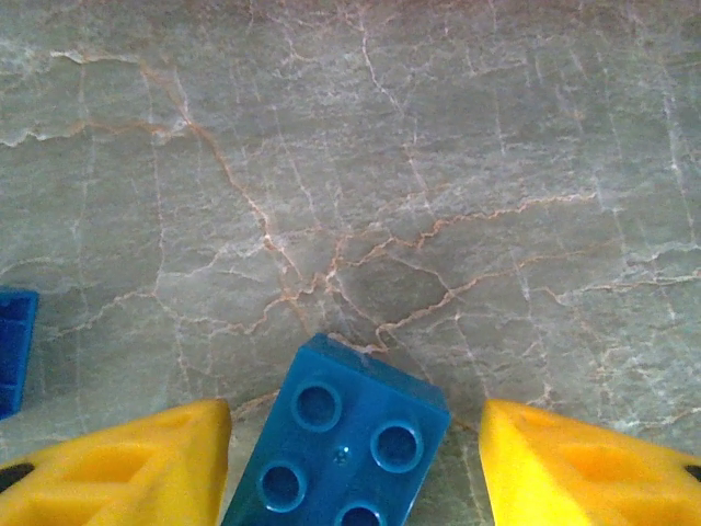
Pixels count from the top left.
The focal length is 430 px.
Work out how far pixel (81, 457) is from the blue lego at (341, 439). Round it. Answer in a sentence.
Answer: Between pixel (81, 457) and the blue lego at (341, 439), the distance is 4 cm.
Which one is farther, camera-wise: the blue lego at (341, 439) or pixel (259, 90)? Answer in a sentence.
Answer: Between pixel (259, 90) and the blue lego at (341, 439), the one that lies farther from the camera is pixel (259, 90).
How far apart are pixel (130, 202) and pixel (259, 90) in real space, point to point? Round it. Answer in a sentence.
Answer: The estimated distance from pixel (259, 90) to pixel (130, 202) is 4 cm.
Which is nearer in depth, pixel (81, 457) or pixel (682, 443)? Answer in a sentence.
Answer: Weighing pixel (81, 457) against pixel (682, 443) for camera distance, the nearer is pixel (81, 457).
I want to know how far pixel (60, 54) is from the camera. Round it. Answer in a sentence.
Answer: The camera is separated from pixel (60, 54) by 11 cm.
